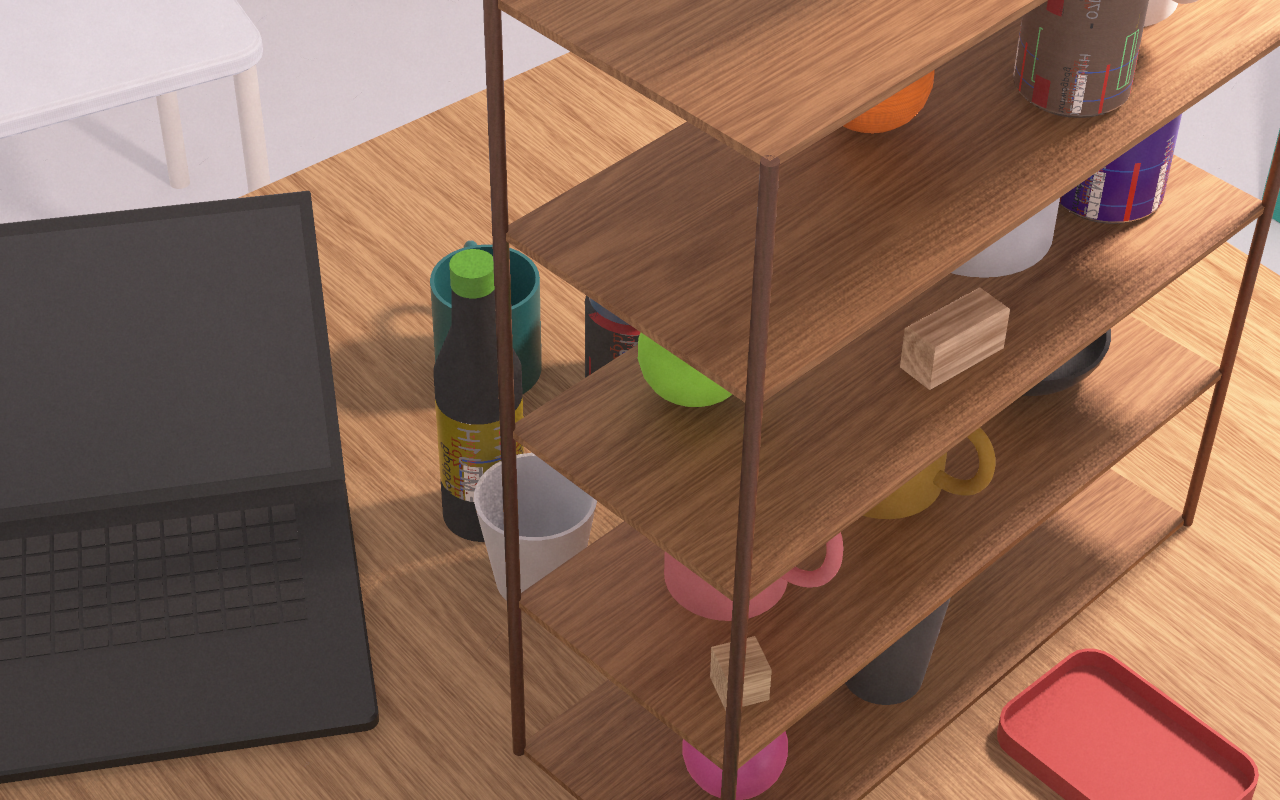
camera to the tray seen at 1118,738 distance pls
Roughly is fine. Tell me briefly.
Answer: It's 1.5 meters away.
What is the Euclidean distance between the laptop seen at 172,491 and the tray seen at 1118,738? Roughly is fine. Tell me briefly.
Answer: Roughly 0.7 meters.
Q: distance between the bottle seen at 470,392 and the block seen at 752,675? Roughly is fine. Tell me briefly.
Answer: 0.3 meters or so.
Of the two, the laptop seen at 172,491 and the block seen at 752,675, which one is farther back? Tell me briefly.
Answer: The laptop, it's more distant.
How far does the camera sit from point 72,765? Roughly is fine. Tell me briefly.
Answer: Roughly 1.4 meters.
